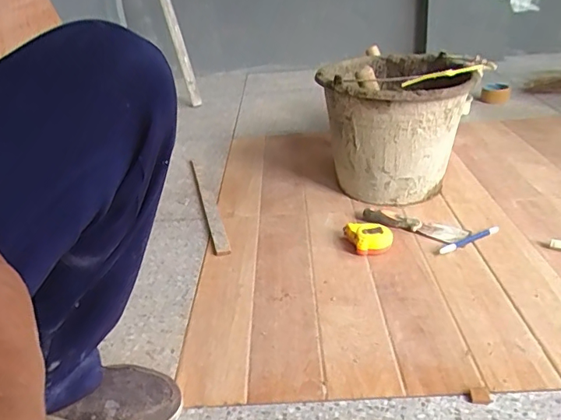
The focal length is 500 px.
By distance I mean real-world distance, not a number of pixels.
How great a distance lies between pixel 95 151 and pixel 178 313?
0.427m

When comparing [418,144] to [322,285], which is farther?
[418,144]

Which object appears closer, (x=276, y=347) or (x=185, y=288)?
(x=276, y=347)

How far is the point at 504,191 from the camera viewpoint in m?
1.071

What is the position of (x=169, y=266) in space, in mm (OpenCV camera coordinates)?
(-200, 102, 906)

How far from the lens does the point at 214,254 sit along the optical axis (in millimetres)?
923

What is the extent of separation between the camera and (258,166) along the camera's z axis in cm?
129.2

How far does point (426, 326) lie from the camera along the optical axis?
721 mm

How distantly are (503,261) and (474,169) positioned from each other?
1.386 feet

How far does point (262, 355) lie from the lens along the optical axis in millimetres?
697

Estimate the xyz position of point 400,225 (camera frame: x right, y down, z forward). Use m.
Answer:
(0.229, 0.031, 0.962)

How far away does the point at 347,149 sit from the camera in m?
1.024

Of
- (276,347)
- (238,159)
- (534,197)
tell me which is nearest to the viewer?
(276,347)

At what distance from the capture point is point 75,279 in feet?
1.534

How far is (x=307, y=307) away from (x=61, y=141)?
473mm

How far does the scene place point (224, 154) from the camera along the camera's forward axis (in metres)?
1.361

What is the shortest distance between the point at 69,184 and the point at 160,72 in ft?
0.400

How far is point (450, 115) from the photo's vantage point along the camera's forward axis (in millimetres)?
965

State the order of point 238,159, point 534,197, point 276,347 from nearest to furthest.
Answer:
1. point 276,347
2. point 534,197
3. point 238,159

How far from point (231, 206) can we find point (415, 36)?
1.002m

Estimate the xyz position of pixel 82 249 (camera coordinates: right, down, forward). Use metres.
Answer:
(-0.175, 0.035, 0.443)

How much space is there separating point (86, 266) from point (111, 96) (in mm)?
159

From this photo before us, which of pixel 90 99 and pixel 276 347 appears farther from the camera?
pixel 276 347
